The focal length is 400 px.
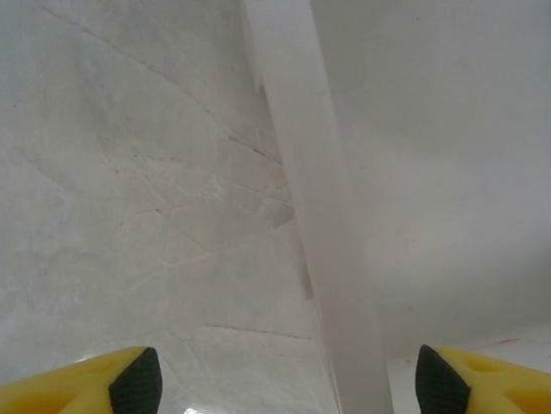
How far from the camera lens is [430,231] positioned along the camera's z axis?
151 mm

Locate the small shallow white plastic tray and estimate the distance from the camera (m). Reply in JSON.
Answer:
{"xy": [316, 227], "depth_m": 0.147}

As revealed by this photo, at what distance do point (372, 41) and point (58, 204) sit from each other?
127 millimetres

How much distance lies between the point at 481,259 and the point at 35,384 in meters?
0.15

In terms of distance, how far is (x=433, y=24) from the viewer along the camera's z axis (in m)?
0.14

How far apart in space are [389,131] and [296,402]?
114mm

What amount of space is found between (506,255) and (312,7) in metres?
0.12

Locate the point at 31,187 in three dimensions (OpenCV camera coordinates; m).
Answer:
(-0.087, -0.007, 0.143)

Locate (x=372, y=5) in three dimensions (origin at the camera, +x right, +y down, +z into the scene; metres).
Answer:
(0.034, -0.071, 0.139)

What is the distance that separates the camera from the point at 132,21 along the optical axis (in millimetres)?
137

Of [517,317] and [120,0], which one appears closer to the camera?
[120,0]

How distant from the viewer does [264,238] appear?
149 millimetres

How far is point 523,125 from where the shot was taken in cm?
14.7

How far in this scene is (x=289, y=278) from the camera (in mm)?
151

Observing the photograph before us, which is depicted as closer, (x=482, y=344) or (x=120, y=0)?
(x=120, y=0)

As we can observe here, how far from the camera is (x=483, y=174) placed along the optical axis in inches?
5.84

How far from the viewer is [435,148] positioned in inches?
5.76
